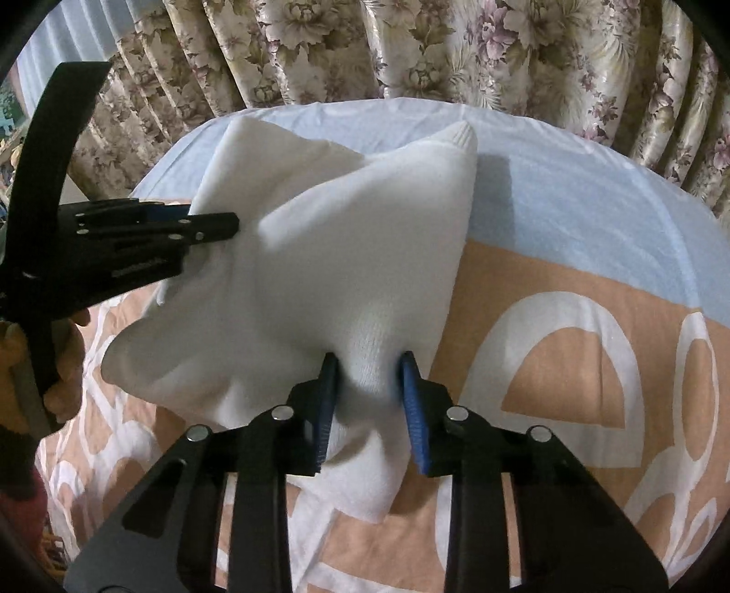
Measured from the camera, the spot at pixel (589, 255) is 0.175 m away.
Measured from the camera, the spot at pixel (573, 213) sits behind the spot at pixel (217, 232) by 0.037 m.
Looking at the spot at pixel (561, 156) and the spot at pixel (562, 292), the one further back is the spot at pixel (561, 156).
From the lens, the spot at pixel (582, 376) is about 0.135 m away.
